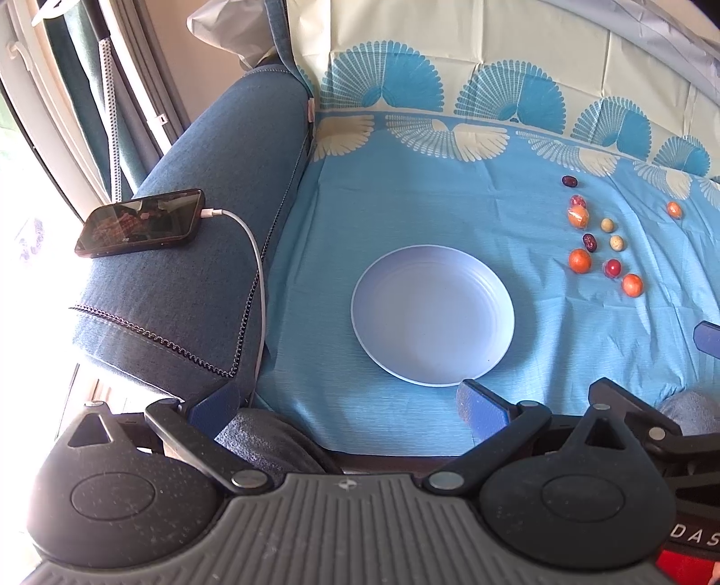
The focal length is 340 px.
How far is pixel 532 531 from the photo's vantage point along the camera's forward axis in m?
0.04

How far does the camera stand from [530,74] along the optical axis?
0.52 meters

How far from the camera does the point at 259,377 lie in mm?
360

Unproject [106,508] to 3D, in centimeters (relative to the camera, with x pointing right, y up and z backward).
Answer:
(-4.6, -3.9, -4.1)

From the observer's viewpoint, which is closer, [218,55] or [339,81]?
[339,81]

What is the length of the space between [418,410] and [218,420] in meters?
0.27

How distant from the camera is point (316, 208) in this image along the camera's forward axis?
0.52 m

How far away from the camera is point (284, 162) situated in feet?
1.64

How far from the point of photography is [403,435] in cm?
33.3

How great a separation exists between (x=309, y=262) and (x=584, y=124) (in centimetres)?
71.8

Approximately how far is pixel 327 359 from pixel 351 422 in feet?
0.25

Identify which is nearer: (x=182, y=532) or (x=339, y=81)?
(x=182, y=532)

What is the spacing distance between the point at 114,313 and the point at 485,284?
42.1 centimetres

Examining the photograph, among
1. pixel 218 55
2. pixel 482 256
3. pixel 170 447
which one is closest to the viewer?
pixel 170 447

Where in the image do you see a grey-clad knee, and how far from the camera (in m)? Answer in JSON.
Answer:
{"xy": [270, 439], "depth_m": 0.300}

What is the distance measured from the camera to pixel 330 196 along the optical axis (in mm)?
533

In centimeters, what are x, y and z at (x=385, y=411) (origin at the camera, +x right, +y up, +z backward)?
(3.7, -11.9, -34.7)

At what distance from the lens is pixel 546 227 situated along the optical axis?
1.557ft
